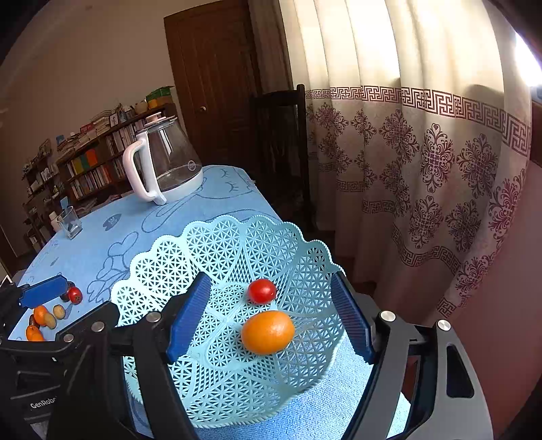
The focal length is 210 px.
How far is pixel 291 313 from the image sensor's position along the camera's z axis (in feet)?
0.597

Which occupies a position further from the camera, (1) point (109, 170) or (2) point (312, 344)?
(1) point (109, 170)

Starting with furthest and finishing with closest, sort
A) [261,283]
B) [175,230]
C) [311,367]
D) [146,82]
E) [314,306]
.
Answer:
[146,82]
[175,230]
[261,283]
[314,306]
[311,367]

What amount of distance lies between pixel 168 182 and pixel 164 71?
6.008 ft

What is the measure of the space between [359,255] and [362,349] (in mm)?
844

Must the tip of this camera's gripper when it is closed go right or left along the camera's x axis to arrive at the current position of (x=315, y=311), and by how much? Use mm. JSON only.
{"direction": "right", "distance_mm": 39}

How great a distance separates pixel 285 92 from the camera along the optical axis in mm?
998

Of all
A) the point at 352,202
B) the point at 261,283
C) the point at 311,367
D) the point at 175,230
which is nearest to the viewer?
the point at 311,367

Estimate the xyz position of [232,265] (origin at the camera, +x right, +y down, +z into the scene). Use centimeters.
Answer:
(-4.2, 5.2, 23.9)

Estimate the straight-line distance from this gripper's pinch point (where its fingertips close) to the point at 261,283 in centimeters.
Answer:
7.1

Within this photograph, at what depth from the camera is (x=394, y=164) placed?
0.579 m

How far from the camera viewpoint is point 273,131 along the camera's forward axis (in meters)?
1.198

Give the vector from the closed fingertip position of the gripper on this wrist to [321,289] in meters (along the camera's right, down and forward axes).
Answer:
(0.046, 0.024, 0.045)

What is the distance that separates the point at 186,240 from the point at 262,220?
94 millimetres

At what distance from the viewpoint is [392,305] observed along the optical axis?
57.5 centimetres

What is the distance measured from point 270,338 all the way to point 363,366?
0.264ft

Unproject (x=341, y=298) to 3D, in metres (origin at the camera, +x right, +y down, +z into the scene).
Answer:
(0.036, 0.038, 0.094)

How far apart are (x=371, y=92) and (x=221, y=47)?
1.734 m

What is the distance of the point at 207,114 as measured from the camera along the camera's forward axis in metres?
1.750

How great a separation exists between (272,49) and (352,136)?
3.624ft

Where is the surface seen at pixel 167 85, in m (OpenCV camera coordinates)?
(-0.955, -1.294, 1.488)

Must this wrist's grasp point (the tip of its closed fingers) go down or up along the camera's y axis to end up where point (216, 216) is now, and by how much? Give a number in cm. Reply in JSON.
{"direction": "up", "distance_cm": 4.6}

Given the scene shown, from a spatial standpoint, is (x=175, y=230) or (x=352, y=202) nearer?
(x=175, y=230)

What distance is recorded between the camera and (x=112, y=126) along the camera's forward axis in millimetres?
1423

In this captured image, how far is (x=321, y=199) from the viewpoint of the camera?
1.170 meters

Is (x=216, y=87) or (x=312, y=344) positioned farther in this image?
(x=216, y=87)

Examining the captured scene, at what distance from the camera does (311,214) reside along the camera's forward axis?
1.307 metres
